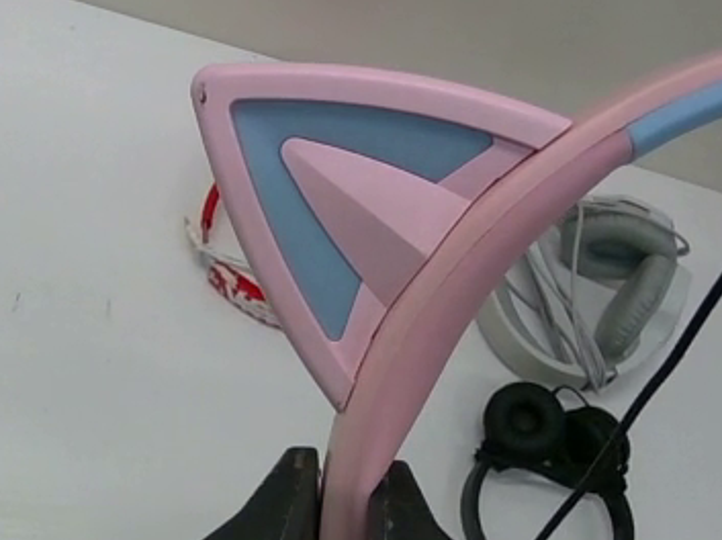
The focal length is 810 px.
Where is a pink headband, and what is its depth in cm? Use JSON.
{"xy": [432, 303], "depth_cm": 11.2}
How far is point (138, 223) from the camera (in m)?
0.649
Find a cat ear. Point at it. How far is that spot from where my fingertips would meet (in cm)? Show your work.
Where the fingertips would meet: pixel (347, 471), depth: about 14.9 cm
Cat ear: pixel (342, 191), depth: about 11.0 cm
Forward = object depth - fingertip depth = 11.0 - 14.9 = -3.9 cm
Right of the fingertips: about 0.1 cm
Down from the fingertips: about -4.3 cm
Total distance = sqrt(forward^2 + right^2 + down^2) = sqrt((-3.9)^2 + 0.1^2 + (-4.3)^2) = 5.8 cm
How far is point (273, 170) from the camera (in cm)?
11.0
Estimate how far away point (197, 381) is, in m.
0.612
